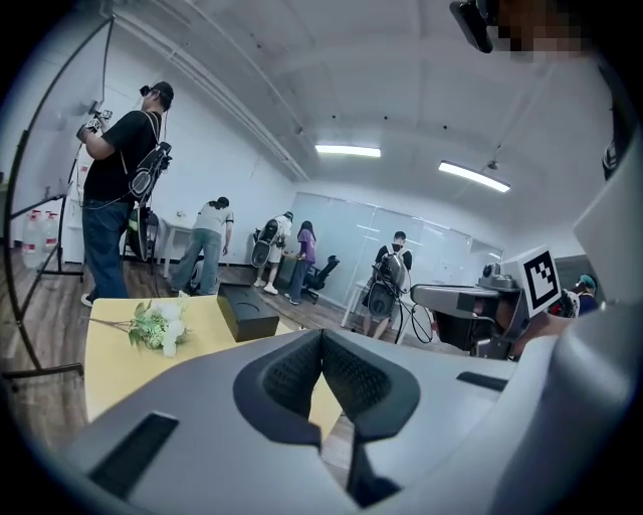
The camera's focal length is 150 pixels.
Query: Report the depth value at the point at (x=219, y=147). In feet, please. Reply in plain English.
Result: The range from the camera to the point at (x=219, y=147) is 7.3 ft.
Query: How much farther from the camera is the point at (x=340, y=231) than the point at (x=213, y=332)? In feet, please. Reply in plain English.
Result: The range offset of the point at (x=340, y=231) beyond the point at (x=213, y=332) is 11.1 ft.
Query: How far is the point at (x=219, y=147) to the point at (x=422, y=223)? In feet, please. Reply in plain English.
Result: The straight-line distance between the point at (x=219, y=147) and the point at (x=422, y=223) is 15.3 ft.
Query: Depth to the point at (x=389, y=170), please. In feet, please. Reply in plain English.
Result: The picture puts the point at (x=389, y=170) at a depth of 11.8 ft.
